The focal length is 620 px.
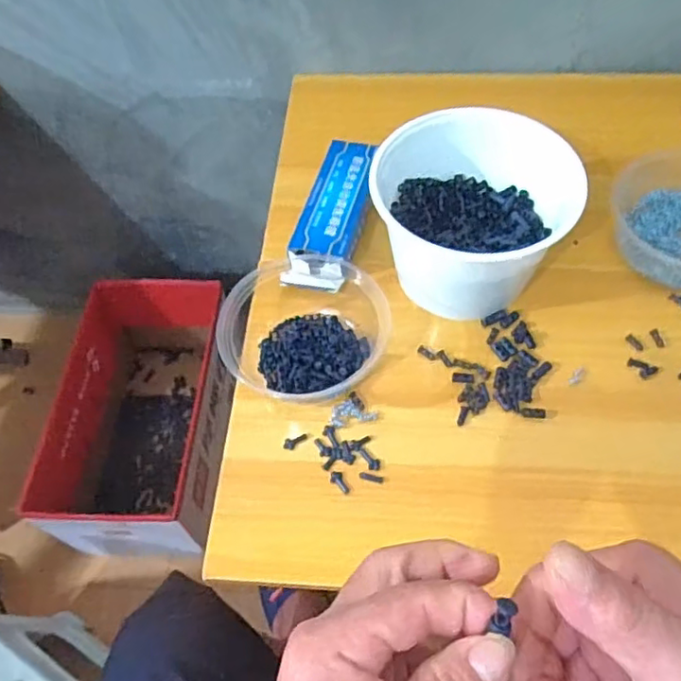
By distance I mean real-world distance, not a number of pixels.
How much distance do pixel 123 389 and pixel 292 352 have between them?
0.63 metres

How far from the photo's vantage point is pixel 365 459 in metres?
0.49

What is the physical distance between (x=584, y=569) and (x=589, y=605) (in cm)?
1.1

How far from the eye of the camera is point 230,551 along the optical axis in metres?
0.45

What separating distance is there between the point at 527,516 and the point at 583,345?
16.0 centimetres

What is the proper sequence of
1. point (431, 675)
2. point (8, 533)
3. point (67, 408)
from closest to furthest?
point (431, 675) < point (67, 408) < point (8, 533)

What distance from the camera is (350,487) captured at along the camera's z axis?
480 mm

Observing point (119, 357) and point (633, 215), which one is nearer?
point (633, 215)

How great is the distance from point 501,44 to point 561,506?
524mm

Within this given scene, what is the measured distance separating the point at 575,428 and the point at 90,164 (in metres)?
0.76

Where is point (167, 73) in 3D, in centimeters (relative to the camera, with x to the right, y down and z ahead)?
(-21.5, -33.3, 77.1)

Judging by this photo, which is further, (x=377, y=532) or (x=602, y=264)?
(x=602, y=264)

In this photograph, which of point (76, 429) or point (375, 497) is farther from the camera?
point (76, 429)

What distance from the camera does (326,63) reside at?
0.74m

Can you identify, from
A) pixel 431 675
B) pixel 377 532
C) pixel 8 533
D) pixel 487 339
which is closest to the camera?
pixel 431 675

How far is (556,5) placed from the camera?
66.2cm

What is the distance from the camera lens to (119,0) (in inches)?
27.83

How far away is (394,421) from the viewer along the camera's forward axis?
1.650ft

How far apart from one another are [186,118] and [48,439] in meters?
0.48

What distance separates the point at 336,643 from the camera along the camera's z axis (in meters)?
0.21

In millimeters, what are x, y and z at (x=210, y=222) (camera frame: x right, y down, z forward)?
(-207, -187, 983)

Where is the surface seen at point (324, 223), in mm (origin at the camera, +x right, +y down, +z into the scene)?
(-15, -109, 579)

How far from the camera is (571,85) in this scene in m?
0.73
